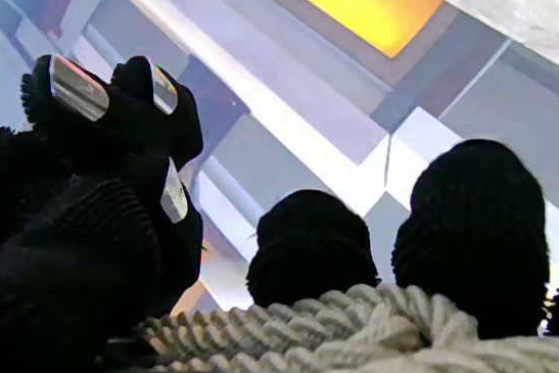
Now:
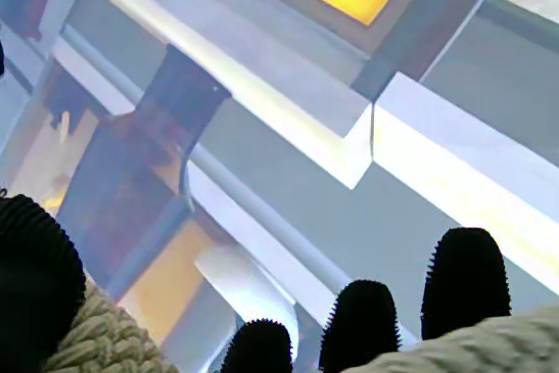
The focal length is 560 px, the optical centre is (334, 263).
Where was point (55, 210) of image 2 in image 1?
hidden
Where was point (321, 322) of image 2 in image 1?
hidden
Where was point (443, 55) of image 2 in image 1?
[463, 95]
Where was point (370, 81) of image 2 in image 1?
[390, 112]
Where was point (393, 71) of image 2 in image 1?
[414, 105]
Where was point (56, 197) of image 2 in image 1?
hidden
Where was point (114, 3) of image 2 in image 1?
[140, 9]
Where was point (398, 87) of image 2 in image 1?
[416, 121]
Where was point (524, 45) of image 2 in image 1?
[544, 94]
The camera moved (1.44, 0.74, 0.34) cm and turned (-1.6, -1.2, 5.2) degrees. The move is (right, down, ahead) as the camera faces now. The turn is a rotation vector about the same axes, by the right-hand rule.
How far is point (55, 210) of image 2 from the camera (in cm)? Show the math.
Same point in image 1: hidden, so can't triangulate
Depth by eye: about 65.9 cm
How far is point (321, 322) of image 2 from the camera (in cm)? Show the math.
Same point in image 1: hidden, so can't triangulate
Depth by eye: about 45.5 cm
